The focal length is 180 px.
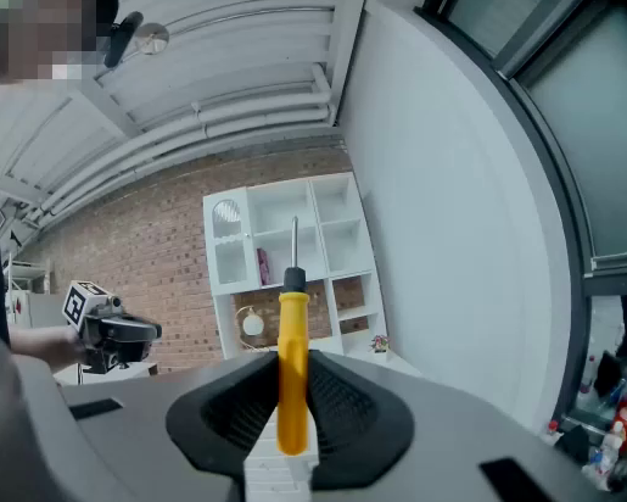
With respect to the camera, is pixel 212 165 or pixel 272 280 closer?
pixel 272 280

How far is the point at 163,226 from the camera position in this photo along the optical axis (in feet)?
4.514

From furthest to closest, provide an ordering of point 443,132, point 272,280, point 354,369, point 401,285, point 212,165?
point 212,165
point 272,280
point 401,285
point 443,132
point 354,369

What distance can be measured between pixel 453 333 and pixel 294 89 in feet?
6.745

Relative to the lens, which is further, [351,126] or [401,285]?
[351,126]

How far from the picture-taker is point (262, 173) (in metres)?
1.536

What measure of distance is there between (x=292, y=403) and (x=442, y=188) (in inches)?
35.70

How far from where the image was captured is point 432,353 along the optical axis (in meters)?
0.824

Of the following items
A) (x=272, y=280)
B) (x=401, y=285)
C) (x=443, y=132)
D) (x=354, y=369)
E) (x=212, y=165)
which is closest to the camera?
(x=354, y=369)

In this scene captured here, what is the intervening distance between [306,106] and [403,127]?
912 millimetres

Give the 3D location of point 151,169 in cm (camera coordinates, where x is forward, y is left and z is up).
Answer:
(143.3, 167.6, 88.4)

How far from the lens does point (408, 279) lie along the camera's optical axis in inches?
41.22

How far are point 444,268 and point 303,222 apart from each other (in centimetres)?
97.5

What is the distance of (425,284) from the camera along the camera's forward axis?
89.0 cm

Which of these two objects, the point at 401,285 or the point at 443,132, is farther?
the point at 401,285

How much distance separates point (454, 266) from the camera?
689mm

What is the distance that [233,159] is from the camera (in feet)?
5.070

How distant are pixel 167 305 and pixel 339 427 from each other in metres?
1.781

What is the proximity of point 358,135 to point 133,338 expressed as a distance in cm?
171.4

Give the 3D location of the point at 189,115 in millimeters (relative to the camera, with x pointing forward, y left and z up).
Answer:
(1118, 984, 1133)

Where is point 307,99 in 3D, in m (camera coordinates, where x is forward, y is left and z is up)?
(1.159, 0.025, 1.132)

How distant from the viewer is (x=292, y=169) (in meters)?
1.564

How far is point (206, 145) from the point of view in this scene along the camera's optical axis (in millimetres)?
1374
